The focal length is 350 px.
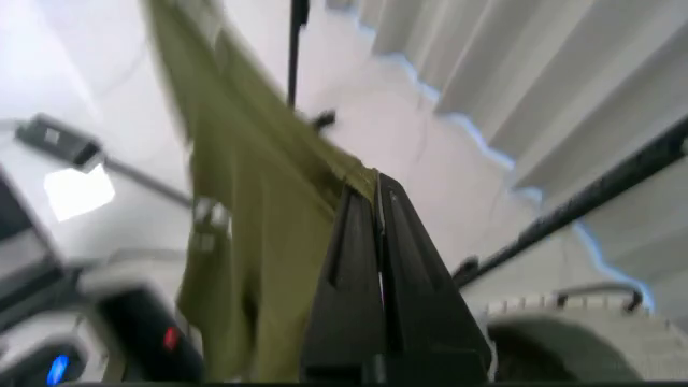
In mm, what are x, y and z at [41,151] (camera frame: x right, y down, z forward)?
(-917, -132, 1049)

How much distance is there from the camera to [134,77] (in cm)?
127.6

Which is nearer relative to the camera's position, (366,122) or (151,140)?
(151,140)

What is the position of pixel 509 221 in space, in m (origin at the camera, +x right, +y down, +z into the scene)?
(0.595, 0.099, 1.232)

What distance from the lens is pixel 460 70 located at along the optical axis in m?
1.273

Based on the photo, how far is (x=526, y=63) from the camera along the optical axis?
113.0cm

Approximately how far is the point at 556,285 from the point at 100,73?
1.748 m

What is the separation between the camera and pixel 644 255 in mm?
1066

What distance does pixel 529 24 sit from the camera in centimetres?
106.9

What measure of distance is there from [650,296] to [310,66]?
149.1 centimetres

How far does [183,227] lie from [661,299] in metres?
1.507

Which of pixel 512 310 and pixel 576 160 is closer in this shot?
pixel 512 310

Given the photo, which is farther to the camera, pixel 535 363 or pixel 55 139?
pixel 55 139

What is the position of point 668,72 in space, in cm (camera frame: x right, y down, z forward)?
(79.6, -29.6, 83.5)

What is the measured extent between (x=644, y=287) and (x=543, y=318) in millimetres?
710

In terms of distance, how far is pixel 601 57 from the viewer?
957 millimetres

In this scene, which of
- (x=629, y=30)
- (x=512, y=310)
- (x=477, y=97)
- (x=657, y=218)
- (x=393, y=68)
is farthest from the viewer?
(x=393, y=68)

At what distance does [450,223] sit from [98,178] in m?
1.137

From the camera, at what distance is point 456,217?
3.956 feet

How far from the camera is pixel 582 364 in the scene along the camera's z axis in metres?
0.799

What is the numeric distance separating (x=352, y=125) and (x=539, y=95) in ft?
2.122

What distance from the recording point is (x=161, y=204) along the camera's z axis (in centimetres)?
105.3

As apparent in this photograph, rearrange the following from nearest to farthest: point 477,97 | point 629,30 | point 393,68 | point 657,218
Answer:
point 629,30, point 657,218, point 477,97, point 393,68
